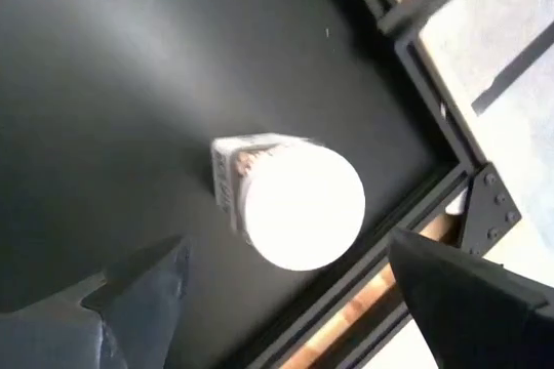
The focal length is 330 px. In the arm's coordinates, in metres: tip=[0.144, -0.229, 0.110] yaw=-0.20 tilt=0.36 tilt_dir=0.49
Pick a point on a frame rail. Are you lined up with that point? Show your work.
Frame rail: pixel (423, 221)
Where the gripper would land: (289, 236)
Offset right in the picture ≈ 0.137 m
Offset up in the picture ≈ -0.023 m, ignoring height (the point only appears above the landing spot because of the viewpoint)
Picture right, in the arm's axes = (cos(yaw), sin(yaw)) = (cos(-0.20), sin(-0.20)) = (0.980, -0.199)
Picture up, in the arm's axes = (-sin(yaw), cos(yaw)) = (0.199, 0.980)
Move = offset right * picture right + offset up * picture up = 0.137 * (0.980, -0.199) + (-0.023) * (0.199, 0.980) = (0.130, -0.050) m
Target = tip + move = (0.144, -0.229) + (0.130, -0.050) = (0.274, -0.279) m
Length of the move = sqrt(0.130^2 + (-0.050)^2) = 0.139 m
Lined up (within 0.02 m)? 0.139 >= 0.02, so no
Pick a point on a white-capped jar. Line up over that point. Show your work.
White-capped jar: pixel (301, 209)
Where the gripper would land: (289, 236)
Offset right in the picture ≈ 0.004 m
Offset up in the picture ≈ 0.010 m
Picture right, in the arm's axes = (cos(yaw), sin(yaw)) = (cos(-0.20), sin(-0.20)) = (0.980, -0.199)
Picture up, in the arm's axes = (-sin(yaw), cos(yaw)) = (0.199, 0.980)
Move = offset right * picture right + offset up * picture up = 0.004 * (0.980, -0.199) + 0.010 * (0.199, 0.980) = (0.006, 0.009) m
Target = tip + move = (0.144, -0.229) + (0.006, 0.009) = (0.150, -0.220) m
Length of the move = sqrt(0.006^2 + 0.009^2) = 0.011 m
Lined up already (within 0.02 m)? 0.011 < 0.02, so yes
